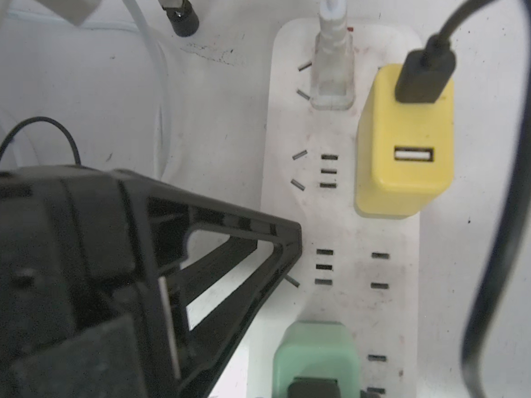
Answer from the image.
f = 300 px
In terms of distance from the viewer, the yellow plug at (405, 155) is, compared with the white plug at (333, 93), closer.
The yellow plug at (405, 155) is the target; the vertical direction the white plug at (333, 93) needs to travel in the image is down.
